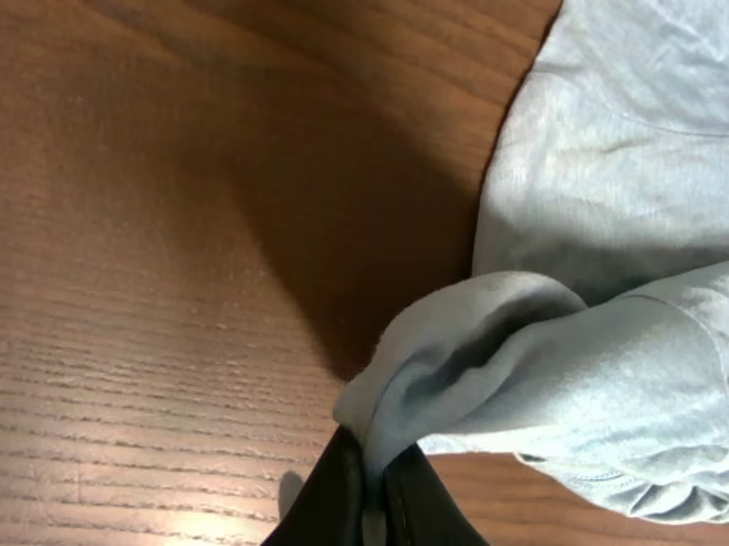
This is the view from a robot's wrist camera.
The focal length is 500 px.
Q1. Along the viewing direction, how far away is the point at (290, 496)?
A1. Roughly 19.0 centimeters

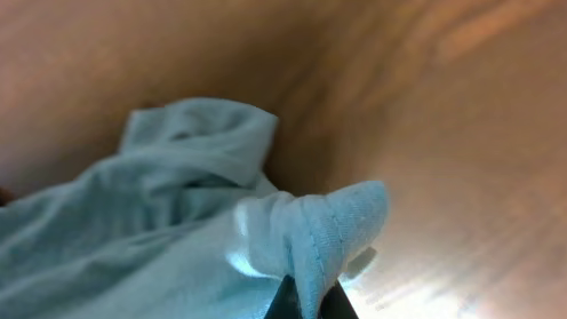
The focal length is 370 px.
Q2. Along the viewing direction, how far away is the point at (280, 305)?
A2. Roughly 7.3 centimeters

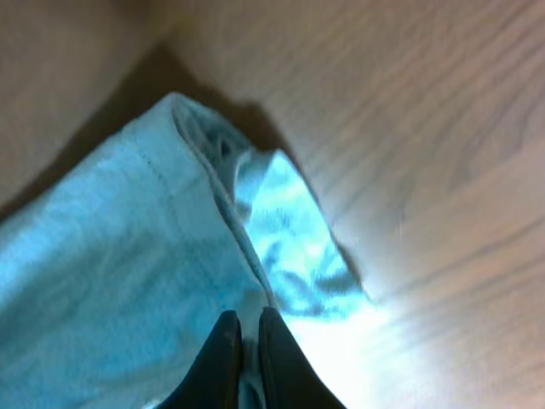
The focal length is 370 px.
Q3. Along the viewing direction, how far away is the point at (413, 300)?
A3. Roughly 22.1 centimeters

